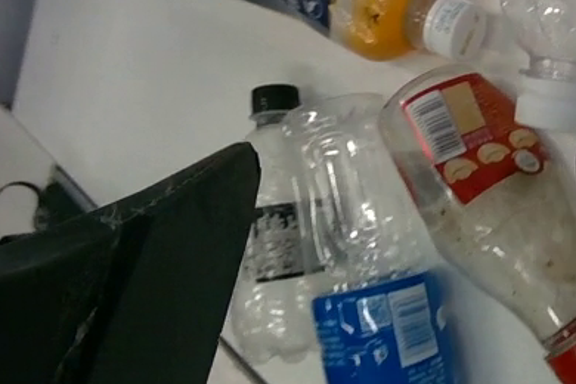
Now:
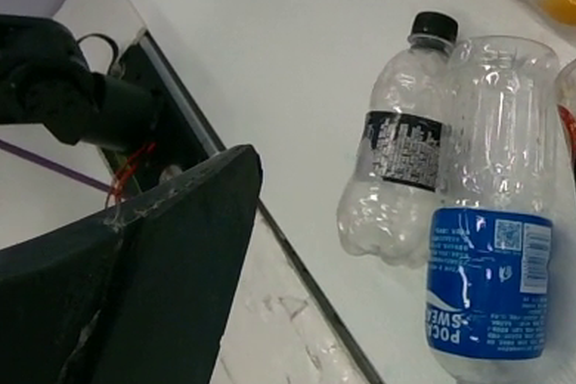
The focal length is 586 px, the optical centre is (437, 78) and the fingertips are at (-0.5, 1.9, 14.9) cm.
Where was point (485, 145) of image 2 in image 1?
[336, 216]
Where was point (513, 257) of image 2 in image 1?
[385, 334]
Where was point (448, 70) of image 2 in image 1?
[285, 148]
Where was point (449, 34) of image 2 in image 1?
[288, 102]
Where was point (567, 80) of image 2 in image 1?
[387, 127]
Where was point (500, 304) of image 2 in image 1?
out of view
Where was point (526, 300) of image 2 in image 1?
[412, 372]
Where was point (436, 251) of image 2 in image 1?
[321, 346]
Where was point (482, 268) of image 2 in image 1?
[363, 353]
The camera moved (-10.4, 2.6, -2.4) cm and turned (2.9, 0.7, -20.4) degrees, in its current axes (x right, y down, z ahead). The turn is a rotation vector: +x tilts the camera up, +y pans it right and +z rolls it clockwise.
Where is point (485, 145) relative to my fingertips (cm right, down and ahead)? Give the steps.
Same point in image 1: (336, 216)
Lens distortion: small
With the camera's turn undone = (336, 216) rotated by (-2.9, -0.7, 20.4) degrees = (280, 201)
Shift in x = 280 - 485 = -205 px
Pixels from centre = 280 - 437 = -157 px
Depth = (focal length * move right - pixels from centre * move ahead) / shift = (586 * (-10.4) - (-157) * (-2.4)) / (-205) = (-6094.4 - 376.8) / (-205) = -6471.2 / (-205) = 31.6 cm
Right of the camera = (x - centre x) * depth / focal length = (485 - 437) * 31.6 / 586 = 2.6 cm
Down from the camera = (y - centre y) * depth / focal length = (145 - 78) * 31.6 / 586 = 3.6 cm
Offset = (right, down, depth) - fingertips = (2.6, 3.6, 31.6) - (-0.5, 1.9, 14.9) = (3.1, 1.7, 16.7) cm
If I closed now, would that point be between the fingertips? no
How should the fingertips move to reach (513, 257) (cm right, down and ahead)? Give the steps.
Same point in image 1: (385, 334)
Lens distortion: small
With the camera's turn undone = (385, 334) rotated by (-2.9, -0.7, 20.4) degrees = (283, 333)
Shift in x = 283 - 513 = -230 px
Pixels from centre = 283 - 437 = -154 px
Depth = (focal length * move right - pixels from centre * move ahead) / shift = (586 * (-10.4) - (-154) * (-2.4)) / (-230) = (-6094.4 - 369.6) / (-230) = -6464 / (-230) = 28.1 cm
Right of the camera = (x - centre x) * depth / focal length = (513 - 437) * 28.1 / 586 = 3.6 cm
Down from the camera = (y - centre y) * depth / focal length = (257 - 78) * 28.1 / 586 = 8.6 cm
Offset = (right, down, depth) - fingertips = (3.6, 8.6, 28.1) - (-0.5, 1.9, 14.9) = (4.1, 6.7, 13.2) cm
If I closed now, would that point be between the fingertips? no
